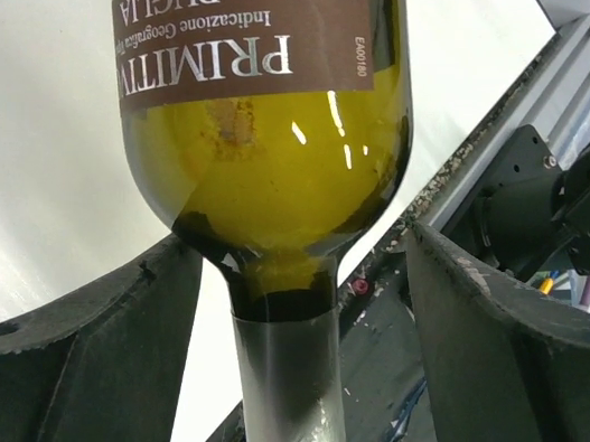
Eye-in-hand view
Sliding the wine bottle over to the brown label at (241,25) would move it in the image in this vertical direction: up.
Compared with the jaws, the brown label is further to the left in the image.
